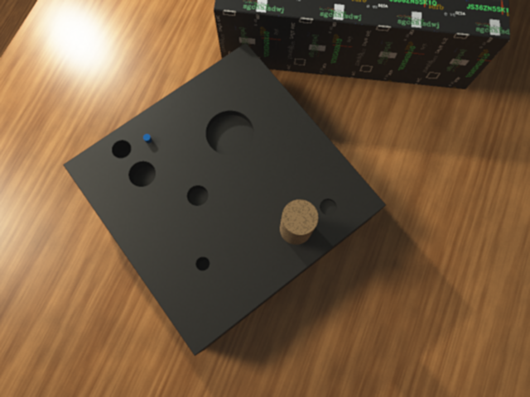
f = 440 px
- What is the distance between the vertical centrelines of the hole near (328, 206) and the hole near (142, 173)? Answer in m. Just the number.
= 0.162
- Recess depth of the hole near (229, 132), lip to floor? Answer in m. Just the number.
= 0.009
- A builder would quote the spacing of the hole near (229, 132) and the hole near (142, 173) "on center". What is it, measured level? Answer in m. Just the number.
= 0.084
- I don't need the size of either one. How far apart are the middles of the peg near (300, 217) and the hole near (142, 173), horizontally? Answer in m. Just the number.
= 0.140
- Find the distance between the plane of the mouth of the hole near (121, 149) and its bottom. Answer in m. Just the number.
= 0.019
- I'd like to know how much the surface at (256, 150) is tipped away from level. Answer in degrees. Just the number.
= 0
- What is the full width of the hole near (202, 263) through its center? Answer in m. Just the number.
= 0.012
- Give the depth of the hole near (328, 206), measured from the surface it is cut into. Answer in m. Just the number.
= 0.004
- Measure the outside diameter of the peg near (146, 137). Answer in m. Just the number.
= 0.006
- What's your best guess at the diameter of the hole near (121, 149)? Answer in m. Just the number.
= 0.017
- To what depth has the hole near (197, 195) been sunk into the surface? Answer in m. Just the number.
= 0.010
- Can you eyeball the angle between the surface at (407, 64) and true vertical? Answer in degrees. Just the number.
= 0
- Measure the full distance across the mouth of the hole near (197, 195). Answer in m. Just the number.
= 0.018
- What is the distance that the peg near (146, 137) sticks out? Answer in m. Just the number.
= 0.007
